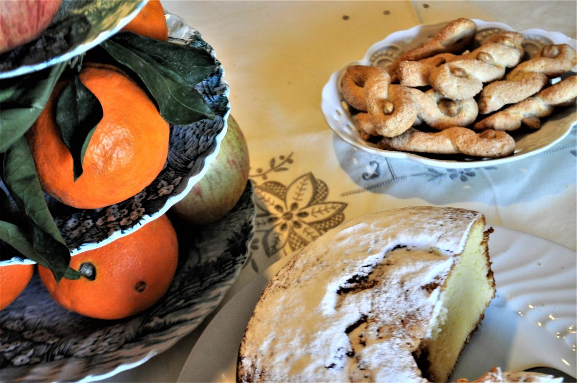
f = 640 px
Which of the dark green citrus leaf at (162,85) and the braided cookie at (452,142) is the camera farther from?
braided cookie
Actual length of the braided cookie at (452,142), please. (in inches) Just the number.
3.6
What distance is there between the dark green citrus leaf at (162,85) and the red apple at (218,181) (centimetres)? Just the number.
9.7
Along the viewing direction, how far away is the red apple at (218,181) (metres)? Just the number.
0.399
